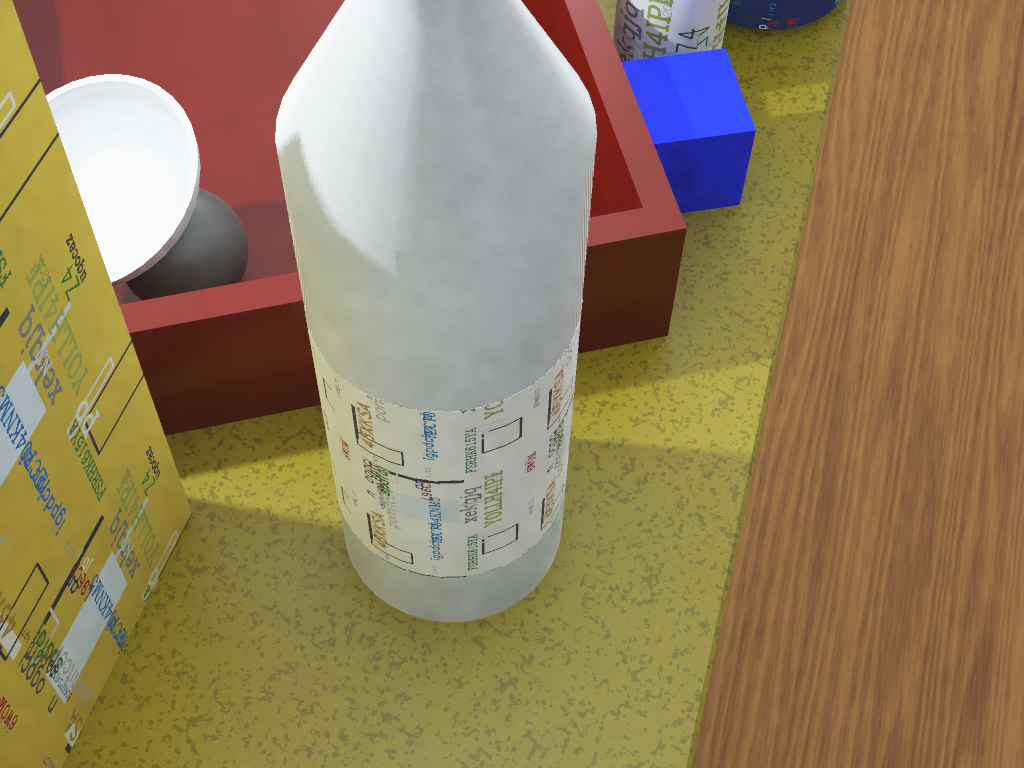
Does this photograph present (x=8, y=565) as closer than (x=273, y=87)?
Yes

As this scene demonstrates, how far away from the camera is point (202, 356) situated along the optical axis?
587 millimetres

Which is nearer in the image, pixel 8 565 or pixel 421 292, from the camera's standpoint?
pixel 421 292

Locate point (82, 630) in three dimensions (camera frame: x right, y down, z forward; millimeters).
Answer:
(-152, 87, 532)

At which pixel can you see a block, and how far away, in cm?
(696, 125), 65.7 cm

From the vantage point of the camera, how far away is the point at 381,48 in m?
0.36

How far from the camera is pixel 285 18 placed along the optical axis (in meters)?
0.76

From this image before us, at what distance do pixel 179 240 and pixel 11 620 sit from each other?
194mm

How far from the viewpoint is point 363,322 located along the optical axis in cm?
42.3

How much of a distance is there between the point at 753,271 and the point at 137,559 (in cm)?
29.8

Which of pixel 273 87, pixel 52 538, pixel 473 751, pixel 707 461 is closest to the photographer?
pixel 52 538

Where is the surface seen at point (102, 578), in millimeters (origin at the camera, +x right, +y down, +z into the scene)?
(-146, 69, 536)

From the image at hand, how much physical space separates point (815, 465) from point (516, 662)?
899mm

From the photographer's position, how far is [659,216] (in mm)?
598

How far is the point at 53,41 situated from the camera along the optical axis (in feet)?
2.45

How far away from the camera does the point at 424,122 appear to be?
0.37 m

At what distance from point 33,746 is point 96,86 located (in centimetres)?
26.3

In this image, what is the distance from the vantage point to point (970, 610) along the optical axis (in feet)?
4.42
